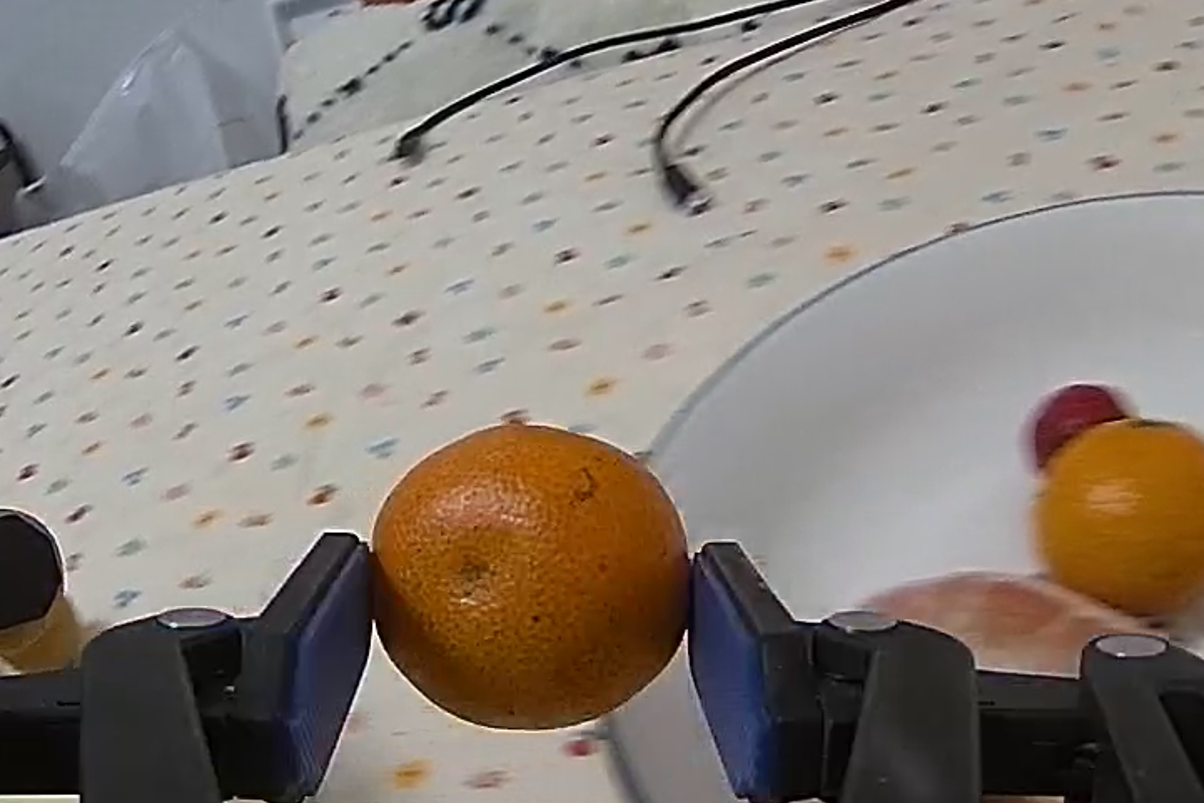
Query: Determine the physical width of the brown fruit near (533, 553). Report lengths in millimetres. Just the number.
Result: 33
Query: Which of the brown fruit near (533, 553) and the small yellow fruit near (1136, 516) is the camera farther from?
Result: small yellow fruit
